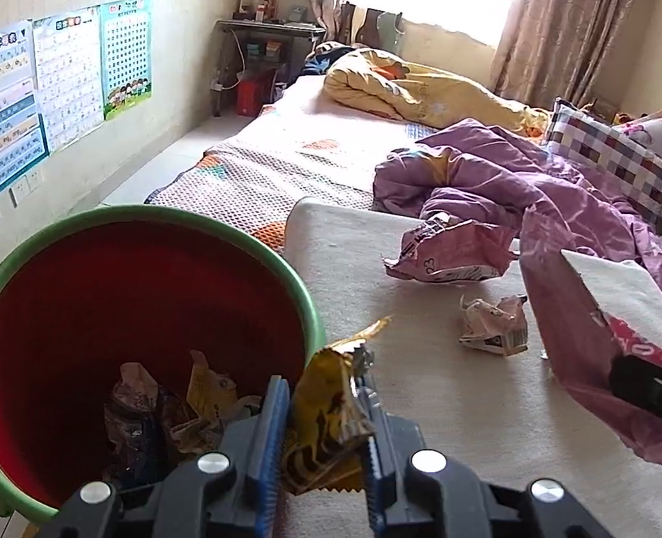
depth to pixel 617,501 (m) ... 0.21
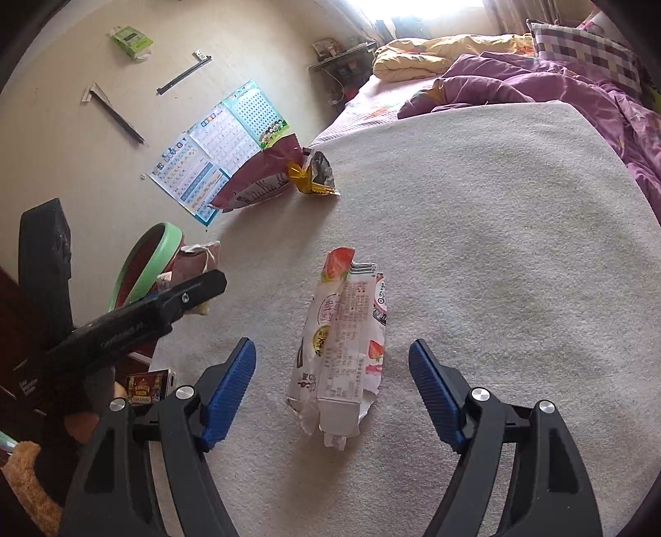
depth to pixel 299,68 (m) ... 1.90
